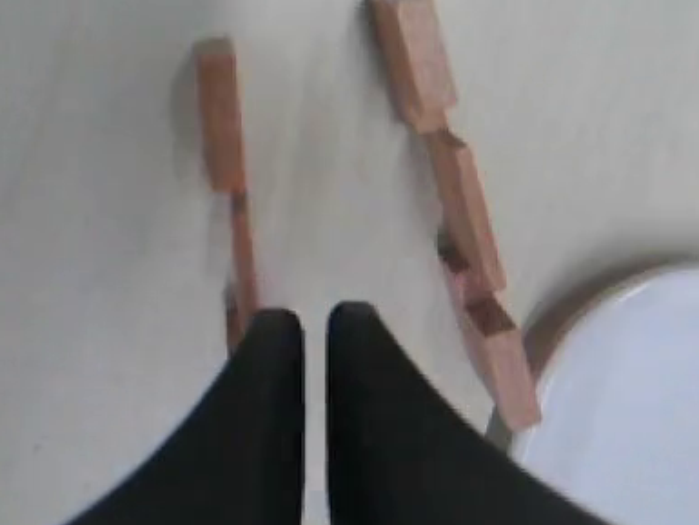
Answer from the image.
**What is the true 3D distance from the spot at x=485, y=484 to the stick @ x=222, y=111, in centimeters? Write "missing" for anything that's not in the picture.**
They're about 9.1 centimeters apart.

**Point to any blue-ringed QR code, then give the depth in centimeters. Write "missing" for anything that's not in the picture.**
missing

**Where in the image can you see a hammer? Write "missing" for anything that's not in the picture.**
missing

